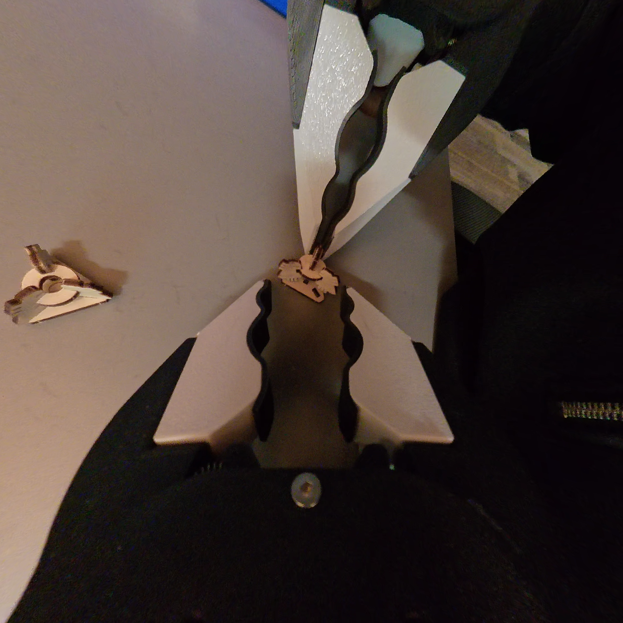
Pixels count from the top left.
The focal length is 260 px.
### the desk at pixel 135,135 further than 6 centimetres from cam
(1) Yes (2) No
1

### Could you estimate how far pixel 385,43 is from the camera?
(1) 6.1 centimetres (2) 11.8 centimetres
2

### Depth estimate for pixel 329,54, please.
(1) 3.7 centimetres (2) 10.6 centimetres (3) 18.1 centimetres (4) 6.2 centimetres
2

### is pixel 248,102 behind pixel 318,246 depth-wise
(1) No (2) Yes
2

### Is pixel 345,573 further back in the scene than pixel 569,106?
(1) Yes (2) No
2

